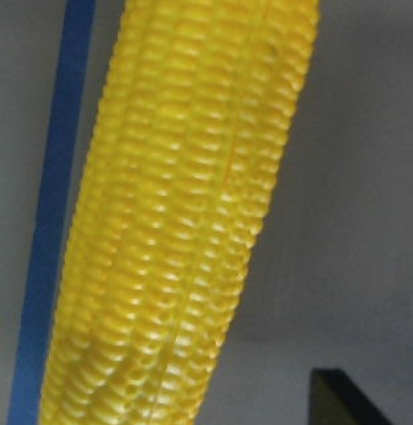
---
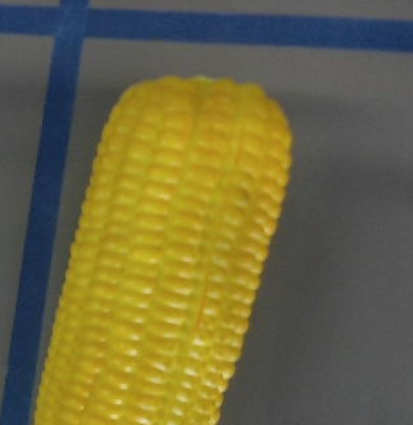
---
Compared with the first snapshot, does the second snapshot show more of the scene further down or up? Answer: Up.
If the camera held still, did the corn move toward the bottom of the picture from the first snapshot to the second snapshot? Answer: Yes.
